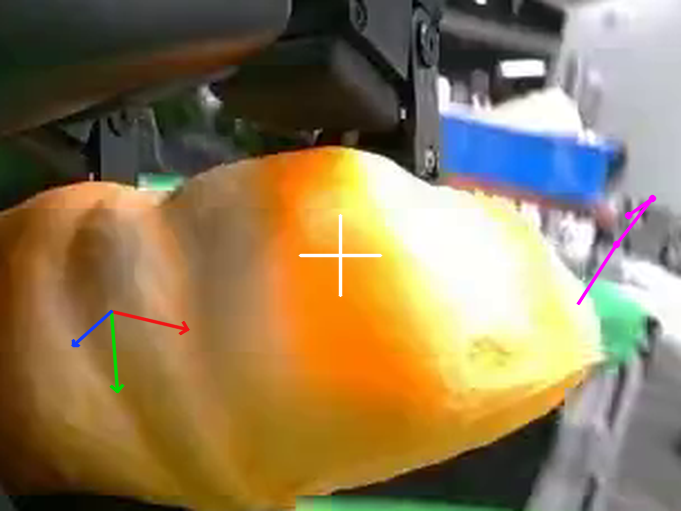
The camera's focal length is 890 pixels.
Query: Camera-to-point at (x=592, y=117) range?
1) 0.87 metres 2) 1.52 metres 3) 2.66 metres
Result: 2
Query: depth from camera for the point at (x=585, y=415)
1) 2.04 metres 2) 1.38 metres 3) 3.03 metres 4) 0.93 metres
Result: 4
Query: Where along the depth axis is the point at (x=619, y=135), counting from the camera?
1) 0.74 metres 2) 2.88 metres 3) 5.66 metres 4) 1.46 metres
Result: 4
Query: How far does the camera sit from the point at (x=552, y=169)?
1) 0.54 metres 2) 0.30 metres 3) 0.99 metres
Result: 3
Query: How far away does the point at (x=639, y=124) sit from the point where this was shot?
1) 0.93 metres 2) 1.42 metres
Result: 2
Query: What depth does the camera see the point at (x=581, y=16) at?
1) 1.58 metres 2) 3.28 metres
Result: 1
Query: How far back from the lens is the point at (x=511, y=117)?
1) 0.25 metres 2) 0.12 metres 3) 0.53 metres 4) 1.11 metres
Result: 4
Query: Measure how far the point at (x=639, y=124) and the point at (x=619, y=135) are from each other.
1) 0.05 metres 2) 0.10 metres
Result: 1
